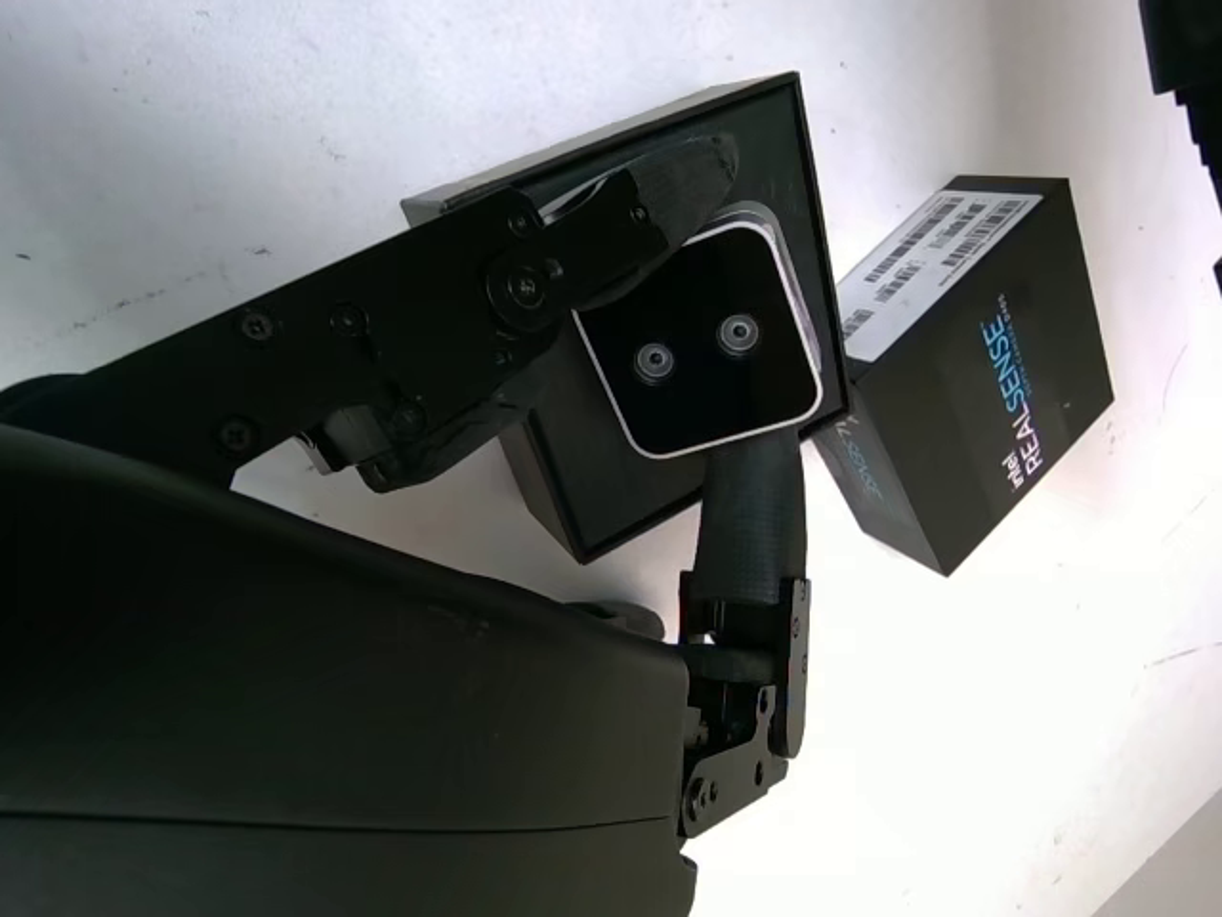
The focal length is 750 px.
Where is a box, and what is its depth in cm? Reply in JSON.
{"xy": [978, 363], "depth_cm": 22.3}
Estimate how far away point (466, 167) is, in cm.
17.5
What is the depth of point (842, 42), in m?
0.211
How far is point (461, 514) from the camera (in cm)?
20.2
